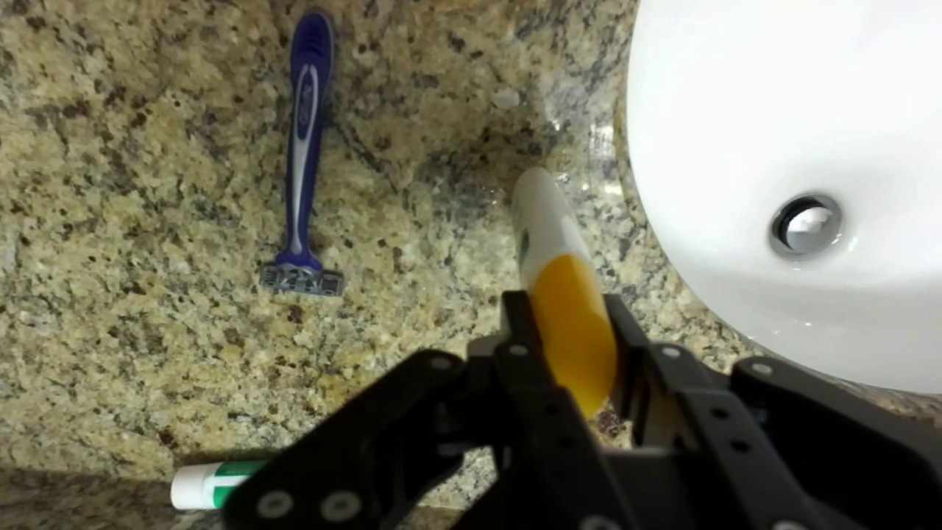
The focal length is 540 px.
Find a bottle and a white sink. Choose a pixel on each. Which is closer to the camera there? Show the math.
Bottle: at (548, 224), depth ≈ 18.9 cm
White sink: at (706, 110), depth ≈ 24.1 cm
Compare the depths: 18.9 < 24.1
Closer: bottle
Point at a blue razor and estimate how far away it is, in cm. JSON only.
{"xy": [304, 154], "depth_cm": 22.6}
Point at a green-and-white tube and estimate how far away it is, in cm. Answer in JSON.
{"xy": [213, 483], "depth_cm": 29.9}
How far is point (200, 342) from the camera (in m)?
0.29
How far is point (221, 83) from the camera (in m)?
0.23
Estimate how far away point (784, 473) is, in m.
0.08
